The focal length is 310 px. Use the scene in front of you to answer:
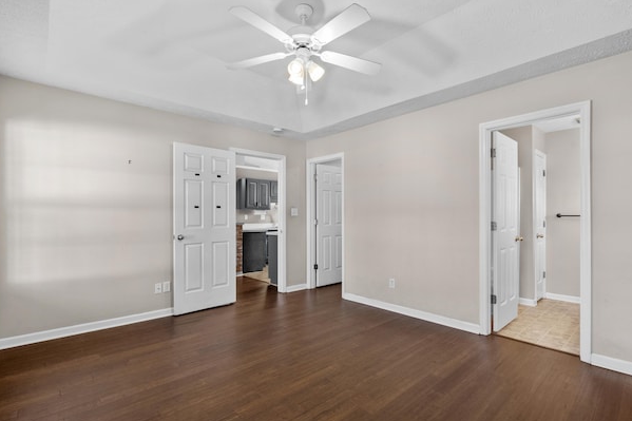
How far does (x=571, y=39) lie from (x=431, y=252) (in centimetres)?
232

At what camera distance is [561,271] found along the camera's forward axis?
452cm

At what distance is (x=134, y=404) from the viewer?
2.06 m

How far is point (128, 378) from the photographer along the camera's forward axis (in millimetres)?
2394

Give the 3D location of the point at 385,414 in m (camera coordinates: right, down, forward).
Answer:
(0.45, 1.30, 1.95)

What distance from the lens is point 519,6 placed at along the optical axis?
239cm

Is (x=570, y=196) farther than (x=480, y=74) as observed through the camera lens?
Yes

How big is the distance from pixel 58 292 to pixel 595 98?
533 centimetres

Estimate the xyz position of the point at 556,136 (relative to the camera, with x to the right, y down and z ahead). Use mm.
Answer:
(3630, -1113, 4627)

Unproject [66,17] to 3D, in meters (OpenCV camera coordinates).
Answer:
(-1.99, -1.55, 2.49)

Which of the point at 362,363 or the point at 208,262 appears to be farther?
the point at 208,262

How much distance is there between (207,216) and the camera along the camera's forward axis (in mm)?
4145

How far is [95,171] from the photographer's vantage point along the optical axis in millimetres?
3396

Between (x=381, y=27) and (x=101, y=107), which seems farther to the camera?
(x=101, y=107)

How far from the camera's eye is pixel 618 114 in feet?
8.09

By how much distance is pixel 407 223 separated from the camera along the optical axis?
393 centimetres

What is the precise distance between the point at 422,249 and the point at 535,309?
5.98ft

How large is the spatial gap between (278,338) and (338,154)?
2.87 metres

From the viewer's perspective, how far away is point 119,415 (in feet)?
6.39

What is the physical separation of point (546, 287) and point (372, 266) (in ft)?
8.91

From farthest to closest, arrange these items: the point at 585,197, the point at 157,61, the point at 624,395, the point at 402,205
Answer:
1. the point at 402,205
2. the point at 157,61
3. the point at 585,197
4. the point at 624,395

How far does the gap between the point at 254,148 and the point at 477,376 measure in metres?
3.92

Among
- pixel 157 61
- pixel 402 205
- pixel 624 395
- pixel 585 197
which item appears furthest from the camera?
pixel 402 205
